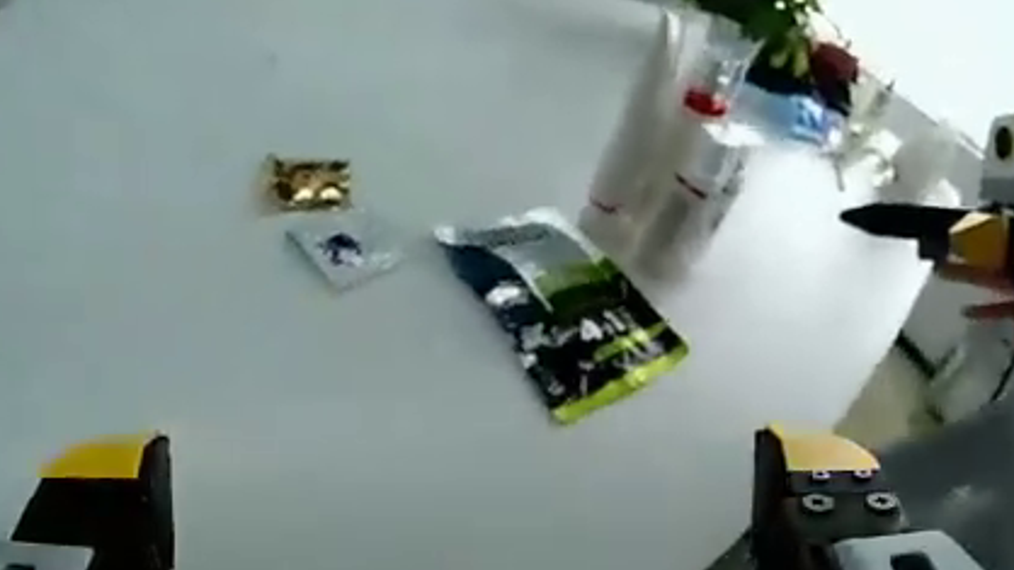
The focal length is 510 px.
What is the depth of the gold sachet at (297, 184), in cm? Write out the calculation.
Actual span ≈ 6.1 cm
Endpoints: (268, 184), (350, 184)
Span in the image = 350 - 268 = 82 px
Depth = focal length * actual span / span in the image = 510 * 6.1 / 82 = 37.9 cm
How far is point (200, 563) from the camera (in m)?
0.156
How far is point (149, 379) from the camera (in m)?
0.217
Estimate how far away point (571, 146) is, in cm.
50.2
